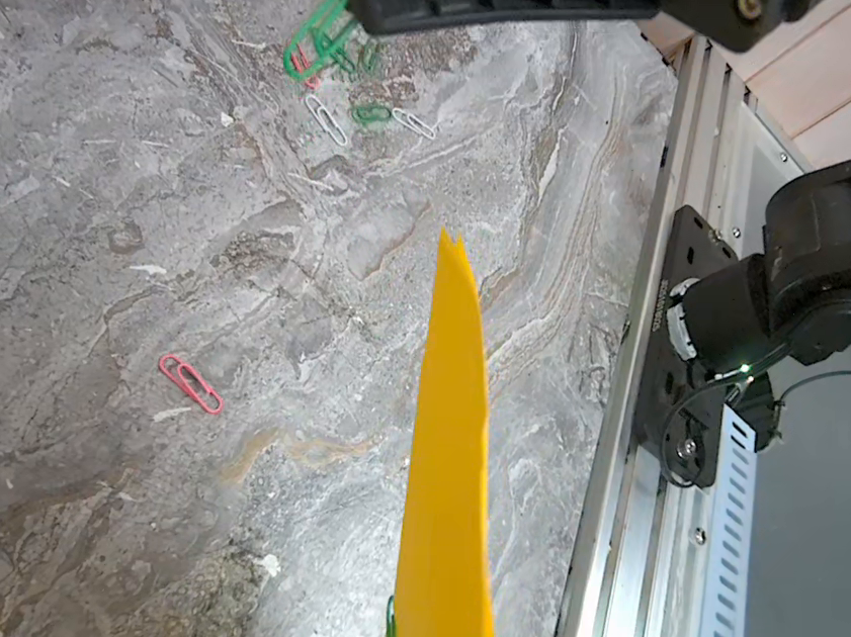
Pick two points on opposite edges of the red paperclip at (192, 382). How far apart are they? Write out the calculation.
Real size ≈ 2.8 cm
Opposite edges: (163, 356), (221, 409)
Apparent size = √((221 - 163)² + (409 - 356)²) = 79 px
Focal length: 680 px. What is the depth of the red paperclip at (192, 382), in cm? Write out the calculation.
Distance = focal length · real size / apparent size = 680 · 2.8 / 79 = 24.1 cm
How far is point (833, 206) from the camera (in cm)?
37.2
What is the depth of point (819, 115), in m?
0.644
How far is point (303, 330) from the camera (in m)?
0.294
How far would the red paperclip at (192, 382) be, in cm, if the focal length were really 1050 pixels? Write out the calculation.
Distance = focal length · real size / apparent size = 1050 · 2.8 / 79 = 37.2 cm
